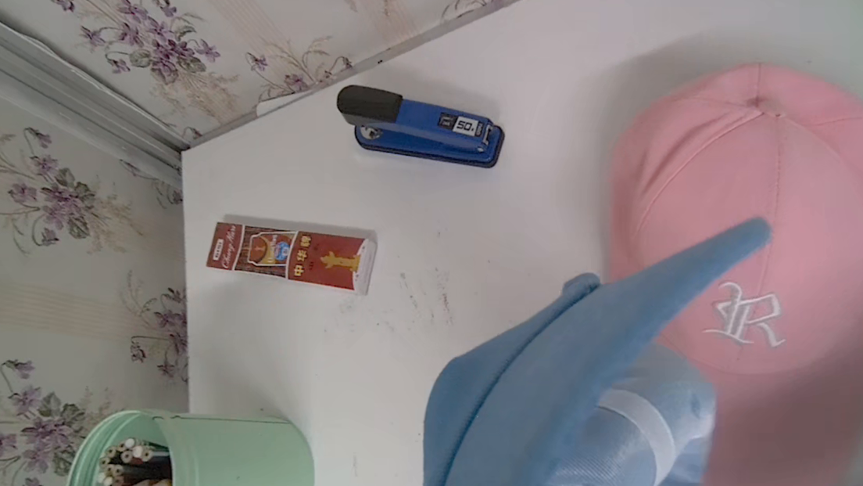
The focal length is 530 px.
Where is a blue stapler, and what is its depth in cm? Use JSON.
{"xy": [399, 127], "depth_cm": 47.3}
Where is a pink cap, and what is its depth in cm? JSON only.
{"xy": [759, 142], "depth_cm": 29.5}
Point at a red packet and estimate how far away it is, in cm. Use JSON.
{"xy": [321, 257], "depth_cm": 50.9}
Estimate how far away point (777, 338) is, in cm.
31.0
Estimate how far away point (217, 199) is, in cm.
59.6
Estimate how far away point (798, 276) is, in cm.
29.3
